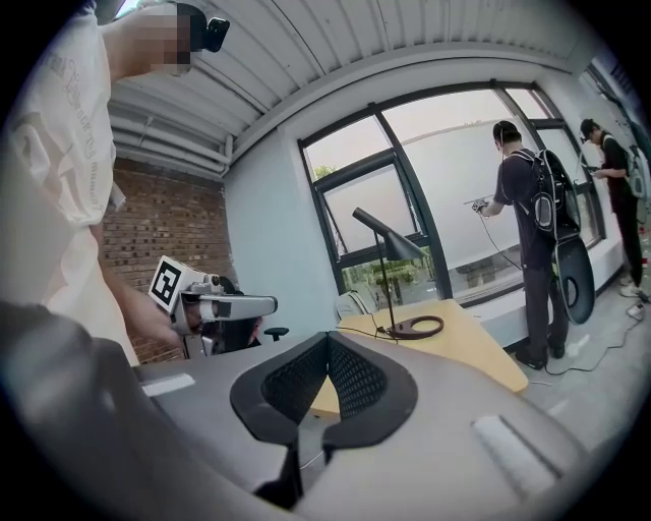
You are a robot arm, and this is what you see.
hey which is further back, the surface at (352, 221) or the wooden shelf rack Not in this picture
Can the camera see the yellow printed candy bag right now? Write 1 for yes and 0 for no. 0
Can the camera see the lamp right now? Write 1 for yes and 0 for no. 1
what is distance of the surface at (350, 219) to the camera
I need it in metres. 1.62
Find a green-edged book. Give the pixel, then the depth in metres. Green-edged book not found
